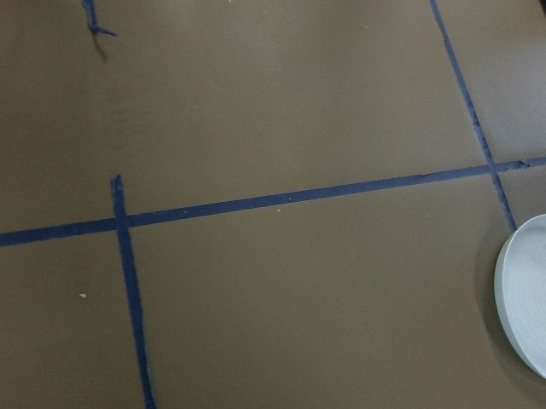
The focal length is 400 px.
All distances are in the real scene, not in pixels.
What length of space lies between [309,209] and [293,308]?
0.305 feet

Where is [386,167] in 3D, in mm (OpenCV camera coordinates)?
(117, -41, 413)

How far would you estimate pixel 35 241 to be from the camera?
0.30 meters

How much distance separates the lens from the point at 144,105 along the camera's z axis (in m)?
0.35

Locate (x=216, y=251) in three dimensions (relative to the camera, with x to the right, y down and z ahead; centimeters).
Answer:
(-4.9, 3.8, 33.8)

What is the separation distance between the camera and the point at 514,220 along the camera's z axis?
0.45m

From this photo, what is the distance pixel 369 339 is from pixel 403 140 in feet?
0.70

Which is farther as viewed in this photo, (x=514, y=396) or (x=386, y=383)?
(x=514, y=396)

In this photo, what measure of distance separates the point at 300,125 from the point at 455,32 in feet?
0.87

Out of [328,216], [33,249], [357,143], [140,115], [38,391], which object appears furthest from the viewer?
[357,143]

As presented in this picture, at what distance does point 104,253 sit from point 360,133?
0.889 ft

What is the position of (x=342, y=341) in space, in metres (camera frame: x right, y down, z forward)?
(0.061, 0.119, 0.352)

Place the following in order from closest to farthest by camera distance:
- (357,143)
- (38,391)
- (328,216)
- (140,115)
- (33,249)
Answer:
(38,391) < (33,249) < (140,115) < (328,216) < (357,143)

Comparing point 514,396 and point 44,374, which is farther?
point 514,396

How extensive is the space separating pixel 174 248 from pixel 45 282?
0.316 feet

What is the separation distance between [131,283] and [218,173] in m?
0.12

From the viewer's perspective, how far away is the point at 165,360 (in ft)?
1.00

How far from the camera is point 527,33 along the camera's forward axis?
54.1 cm

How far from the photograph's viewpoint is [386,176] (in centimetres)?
41.1

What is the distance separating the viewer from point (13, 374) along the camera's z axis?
274mm

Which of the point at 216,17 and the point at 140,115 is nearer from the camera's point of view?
the point at 140,115

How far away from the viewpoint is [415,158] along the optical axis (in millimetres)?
428

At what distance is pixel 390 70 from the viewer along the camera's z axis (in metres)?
0.45
